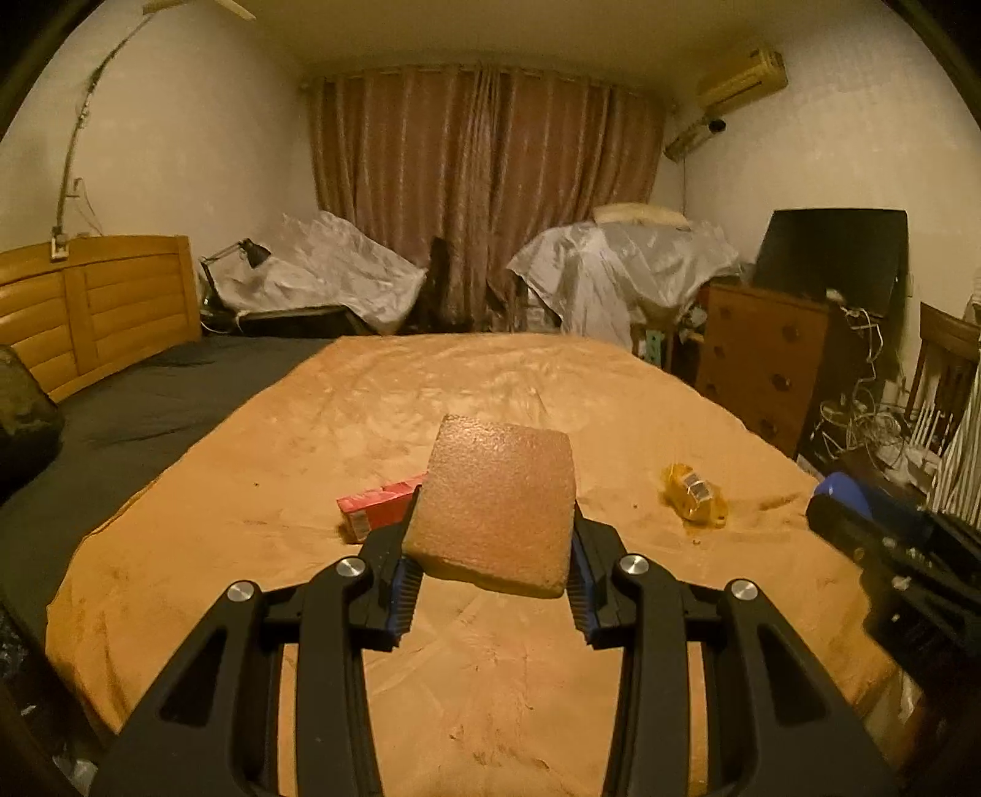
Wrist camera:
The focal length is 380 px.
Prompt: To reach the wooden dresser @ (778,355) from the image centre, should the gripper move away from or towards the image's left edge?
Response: away from

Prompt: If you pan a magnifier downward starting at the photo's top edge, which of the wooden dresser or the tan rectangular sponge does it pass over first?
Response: the wooden dresser

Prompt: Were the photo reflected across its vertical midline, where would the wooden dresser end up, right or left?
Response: left

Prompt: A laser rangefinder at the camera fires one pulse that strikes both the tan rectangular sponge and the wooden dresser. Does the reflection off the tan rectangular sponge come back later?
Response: no

